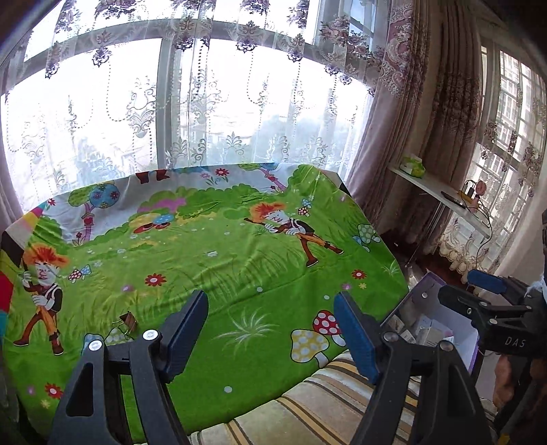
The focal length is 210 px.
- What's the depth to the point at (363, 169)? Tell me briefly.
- 96.9cm.
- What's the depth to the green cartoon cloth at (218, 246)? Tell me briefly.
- 43.6cm.
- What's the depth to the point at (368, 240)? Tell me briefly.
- 48.4cm.
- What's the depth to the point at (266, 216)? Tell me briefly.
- 55.5cm.
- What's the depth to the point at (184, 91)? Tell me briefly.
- 52.3cm.
